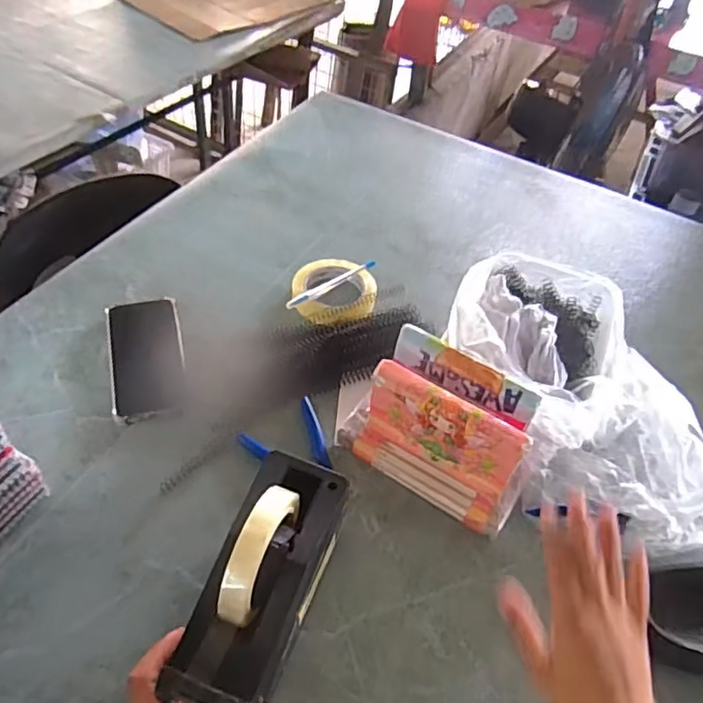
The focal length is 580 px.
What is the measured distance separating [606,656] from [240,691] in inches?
9.72

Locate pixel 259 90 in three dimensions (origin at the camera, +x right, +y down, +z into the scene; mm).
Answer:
(-402, -1134, 2527)

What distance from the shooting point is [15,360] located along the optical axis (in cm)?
66.0

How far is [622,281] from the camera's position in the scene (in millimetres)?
848

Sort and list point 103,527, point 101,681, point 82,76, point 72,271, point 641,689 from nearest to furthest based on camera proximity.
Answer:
point 641,689 < point 101,681 < point 103,527 < point 72,271 < point 82,76

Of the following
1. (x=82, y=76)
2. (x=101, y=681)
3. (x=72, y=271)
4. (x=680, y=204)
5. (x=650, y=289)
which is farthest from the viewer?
(x=680, y=204)

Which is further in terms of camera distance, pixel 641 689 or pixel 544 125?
pixel 544 125

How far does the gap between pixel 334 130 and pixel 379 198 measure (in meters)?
0.20

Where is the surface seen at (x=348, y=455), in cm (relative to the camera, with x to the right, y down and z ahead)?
(-0.3, 11.0, 61.0)

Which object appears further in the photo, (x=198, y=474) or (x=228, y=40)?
(x=228, y=40)

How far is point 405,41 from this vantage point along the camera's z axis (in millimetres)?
1899

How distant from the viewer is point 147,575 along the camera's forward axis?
51.6cm

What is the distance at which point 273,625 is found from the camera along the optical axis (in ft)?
1.39

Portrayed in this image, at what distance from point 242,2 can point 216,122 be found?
2.196 ft

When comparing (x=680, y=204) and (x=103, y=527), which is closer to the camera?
(x=103, y=527)

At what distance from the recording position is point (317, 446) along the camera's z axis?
0.60m

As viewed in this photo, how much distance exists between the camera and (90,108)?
1315mm

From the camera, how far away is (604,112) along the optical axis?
5.042 feet

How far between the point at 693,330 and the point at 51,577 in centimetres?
80.6

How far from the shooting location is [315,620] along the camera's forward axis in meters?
0.50

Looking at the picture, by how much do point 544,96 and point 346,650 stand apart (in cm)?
138.2

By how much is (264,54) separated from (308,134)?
0.89 metres

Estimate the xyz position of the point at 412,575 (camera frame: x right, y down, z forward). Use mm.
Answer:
(57, 207, 538)
